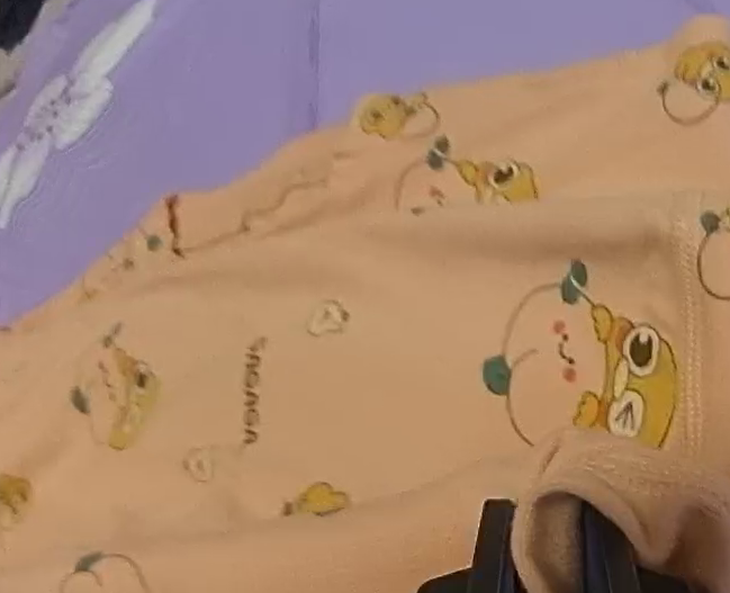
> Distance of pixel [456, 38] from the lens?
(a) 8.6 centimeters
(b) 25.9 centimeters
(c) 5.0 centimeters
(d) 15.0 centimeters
b
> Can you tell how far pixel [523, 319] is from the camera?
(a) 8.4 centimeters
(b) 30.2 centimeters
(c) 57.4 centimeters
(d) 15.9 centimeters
d
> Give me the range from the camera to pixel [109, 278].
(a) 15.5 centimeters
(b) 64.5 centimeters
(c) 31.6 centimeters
c
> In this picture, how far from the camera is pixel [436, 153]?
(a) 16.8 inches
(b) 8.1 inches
b
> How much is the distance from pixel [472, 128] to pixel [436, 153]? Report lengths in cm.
1.3 centimeters
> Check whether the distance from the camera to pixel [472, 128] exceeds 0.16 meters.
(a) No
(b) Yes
b
